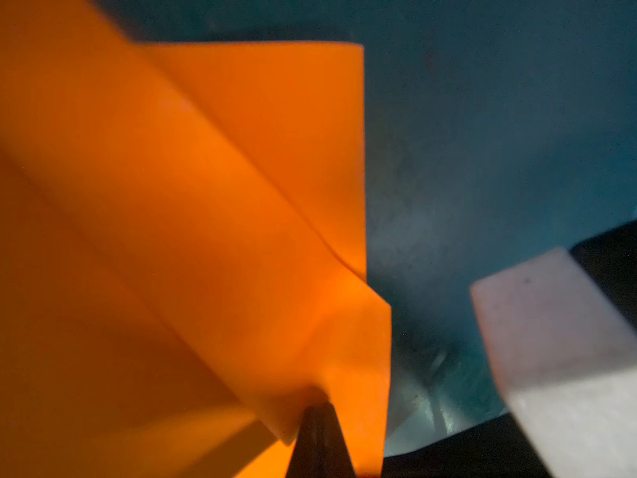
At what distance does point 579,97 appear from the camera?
0.500 feet

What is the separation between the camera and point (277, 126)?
6.2 cm

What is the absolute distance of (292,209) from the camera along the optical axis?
0.068 metres

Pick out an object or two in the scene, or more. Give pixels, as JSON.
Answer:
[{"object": "creased paper", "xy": [189, 207]}]

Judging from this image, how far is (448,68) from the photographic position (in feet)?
0.296

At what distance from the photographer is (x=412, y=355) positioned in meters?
0.127

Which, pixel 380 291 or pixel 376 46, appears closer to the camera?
pixel 376 46

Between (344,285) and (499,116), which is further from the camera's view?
(499,116)

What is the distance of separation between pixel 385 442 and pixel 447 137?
0.140 m

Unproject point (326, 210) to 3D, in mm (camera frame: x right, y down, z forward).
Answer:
(2, -7, 76)

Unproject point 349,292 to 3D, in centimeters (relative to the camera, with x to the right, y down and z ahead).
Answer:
(1.0, 1.7, 8.7)

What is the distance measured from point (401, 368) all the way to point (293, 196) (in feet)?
0.324

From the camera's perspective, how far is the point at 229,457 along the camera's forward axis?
0.077 metres

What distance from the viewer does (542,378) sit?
0.042 metres

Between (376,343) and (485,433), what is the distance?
57 mm

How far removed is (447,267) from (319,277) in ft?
0.245

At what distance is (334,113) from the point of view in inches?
2.74

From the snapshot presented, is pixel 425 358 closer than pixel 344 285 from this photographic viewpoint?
No
